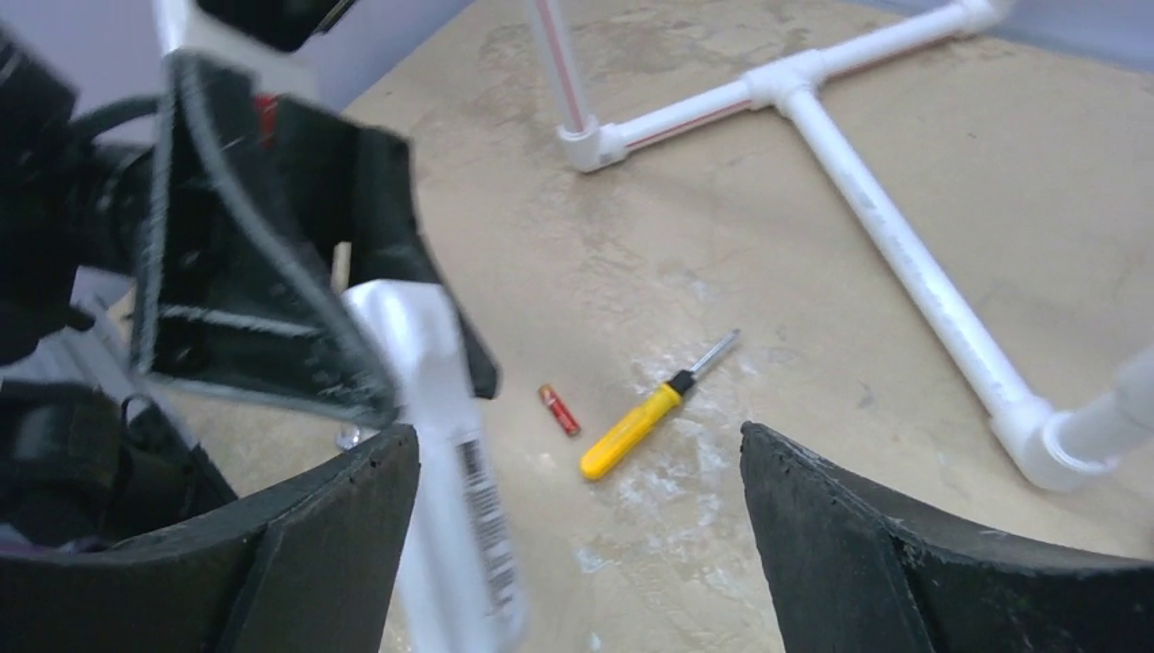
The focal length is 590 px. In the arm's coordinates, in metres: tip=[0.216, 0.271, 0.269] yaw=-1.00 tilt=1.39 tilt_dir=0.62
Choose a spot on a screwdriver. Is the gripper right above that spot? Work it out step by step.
Screwdriver: at (626, 434)
Going straight down, the gripper lands at: (680, 595)
Offset right in the image ≈ -0.026 m
Offset up in the image ≈ 0.097 m
Image right, in the arm's axes = (cos(yaw), sin(yaw)) = (cos(-1.00), sin(-1.00)) = (0.540, -0.841)
Image up, in the arm's axes = (-sin(yaw), cos(yaw)) = (0.841, 0.540)
Move = offset right * image right + offset up * image up = -0.026 * (0.540, -0.841) + 0.097 * (0.841, 0.540) = (0.068, 0.074) m
Target = tip + move = (0.216, 0.271) + (0.068, 0.074) = (0.284, 0.345) m
Length of the move = sqrt(0.068^2 + 0.074^2) = 0.100 m
Lined up (within 0.02 m)? 0.100 >= 0.02, so no
